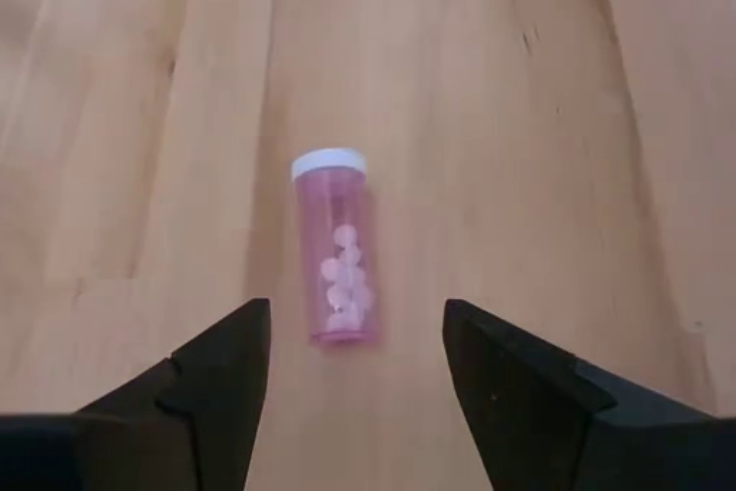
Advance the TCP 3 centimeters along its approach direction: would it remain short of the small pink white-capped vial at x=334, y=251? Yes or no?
yes
